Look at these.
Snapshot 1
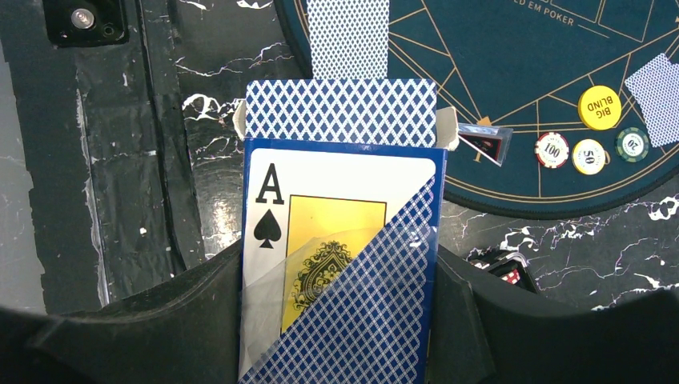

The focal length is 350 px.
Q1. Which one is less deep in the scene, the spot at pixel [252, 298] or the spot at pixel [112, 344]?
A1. the spot at pixel [112, 344]

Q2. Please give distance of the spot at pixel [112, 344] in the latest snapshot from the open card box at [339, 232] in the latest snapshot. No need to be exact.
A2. 68mm

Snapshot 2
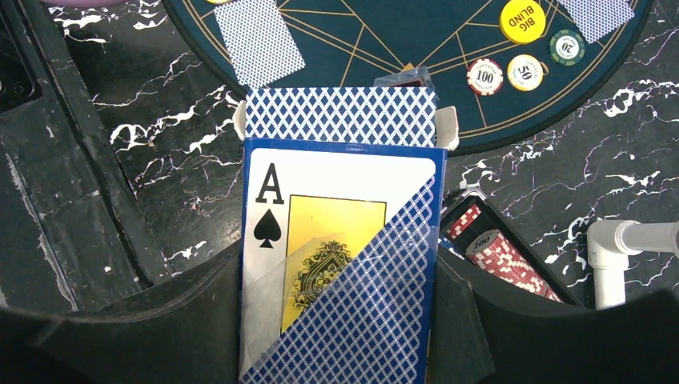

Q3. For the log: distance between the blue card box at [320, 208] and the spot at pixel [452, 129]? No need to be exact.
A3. 49mm

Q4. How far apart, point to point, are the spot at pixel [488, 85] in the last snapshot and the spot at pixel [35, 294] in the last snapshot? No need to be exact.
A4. 508mm

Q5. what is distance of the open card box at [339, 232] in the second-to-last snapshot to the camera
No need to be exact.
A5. 110mm

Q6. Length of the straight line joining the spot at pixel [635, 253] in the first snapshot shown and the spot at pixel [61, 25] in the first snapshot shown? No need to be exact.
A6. 659mm

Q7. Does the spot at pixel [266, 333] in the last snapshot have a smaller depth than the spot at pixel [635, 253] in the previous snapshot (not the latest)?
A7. yes

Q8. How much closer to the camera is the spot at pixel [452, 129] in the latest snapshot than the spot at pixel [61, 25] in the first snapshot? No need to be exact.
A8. 225mm

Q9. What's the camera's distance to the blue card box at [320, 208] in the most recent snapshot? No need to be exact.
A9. 111mm

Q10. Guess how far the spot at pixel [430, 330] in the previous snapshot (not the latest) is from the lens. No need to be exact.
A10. 110mm

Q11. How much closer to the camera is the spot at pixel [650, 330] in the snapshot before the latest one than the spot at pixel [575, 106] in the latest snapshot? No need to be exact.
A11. 343mm

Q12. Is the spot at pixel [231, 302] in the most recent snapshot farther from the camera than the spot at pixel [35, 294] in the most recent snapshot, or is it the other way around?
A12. the spot at pixel [35, 294] in the most recent snapshot

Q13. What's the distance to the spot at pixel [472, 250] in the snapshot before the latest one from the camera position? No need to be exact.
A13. 375mm

